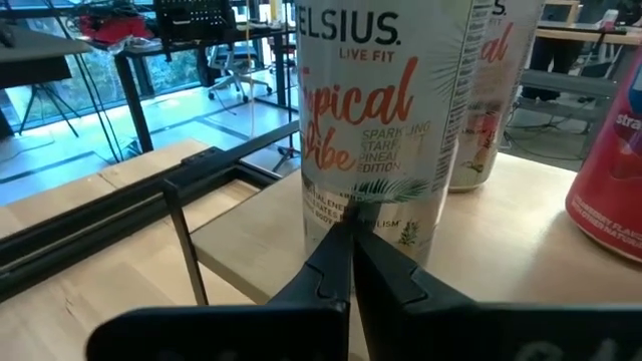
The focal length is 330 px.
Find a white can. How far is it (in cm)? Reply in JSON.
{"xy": [388, 51], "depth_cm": 8.1}
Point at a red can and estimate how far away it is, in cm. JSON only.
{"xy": [605, 195], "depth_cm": 14.3}
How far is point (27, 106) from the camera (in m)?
2.812
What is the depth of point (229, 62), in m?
3.370
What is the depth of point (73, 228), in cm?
36.5
